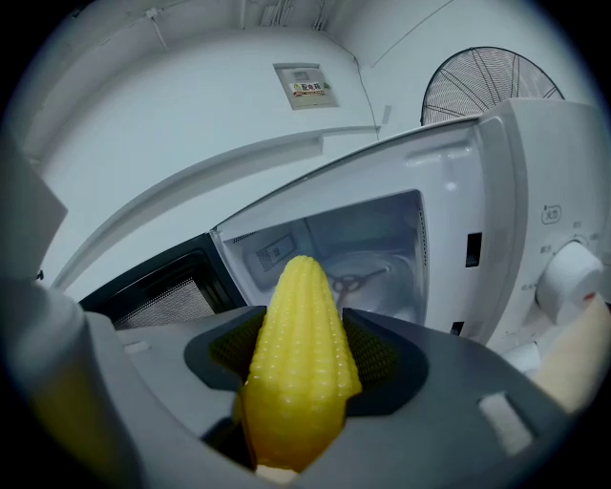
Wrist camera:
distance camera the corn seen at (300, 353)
5.9 cm

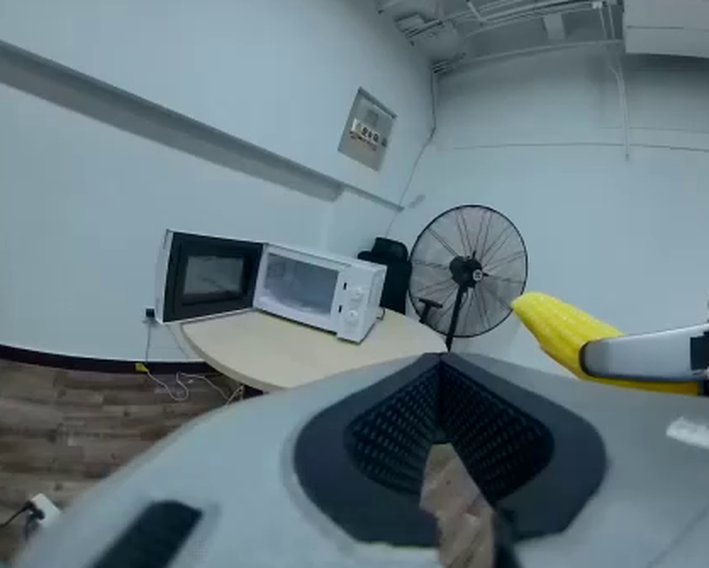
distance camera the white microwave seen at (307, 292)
122.5 cm

